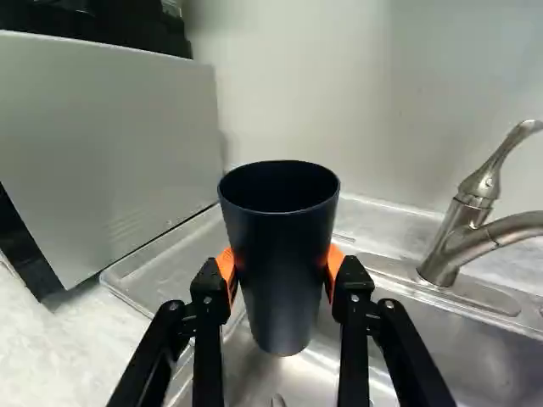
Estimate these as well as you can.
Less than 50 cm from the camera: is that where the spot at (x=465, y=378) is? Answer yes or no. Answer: yes
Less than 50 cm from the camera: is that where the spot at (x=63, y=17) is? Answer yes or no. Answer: yes
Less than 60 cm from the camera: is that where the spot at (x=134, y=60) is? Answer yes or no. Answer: yes
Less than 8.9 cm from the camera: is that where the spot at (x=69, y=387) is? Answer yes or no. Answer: no
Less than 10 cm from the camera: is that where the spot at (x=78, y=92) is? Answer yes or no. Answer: no
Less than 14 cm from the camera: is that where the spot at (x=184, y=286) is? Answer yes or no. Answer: no
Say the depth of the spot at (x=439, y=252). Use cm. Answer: 31.8
